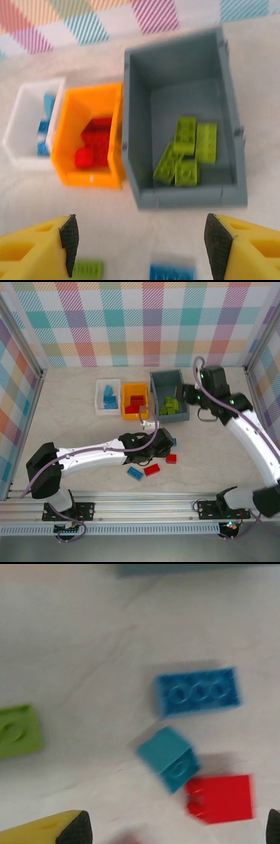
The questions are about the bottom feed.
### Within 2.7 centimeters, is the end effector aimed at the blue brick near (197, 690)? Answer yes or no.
yes

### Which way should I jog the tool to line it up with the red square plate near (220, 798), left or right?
right

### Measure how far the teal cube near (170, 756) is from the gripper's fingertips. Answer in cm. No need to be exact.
10 centimeters

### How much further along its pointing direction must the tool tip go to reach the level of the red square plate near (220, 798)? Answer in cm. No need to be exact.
9 centimeters

